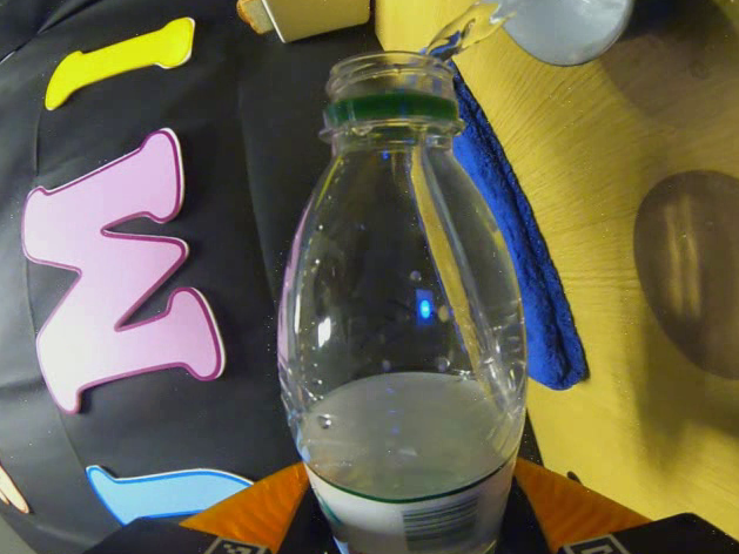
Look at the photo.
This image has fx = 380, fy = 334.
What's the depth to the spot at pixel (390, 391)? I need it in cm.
Close to 7.4 cm.
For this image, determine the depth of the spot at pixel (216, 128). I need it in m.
I'd estimate 0.424 m.
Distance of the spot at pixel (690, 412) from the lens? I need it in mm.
It's about 166 mm away.
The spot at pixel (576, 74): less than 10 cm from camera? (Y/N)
N
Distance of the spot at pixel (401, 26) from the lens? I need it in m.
Roughly 0.383 m from the viewpoint.
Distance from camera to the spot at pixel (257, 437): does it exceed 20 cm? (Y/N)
Y
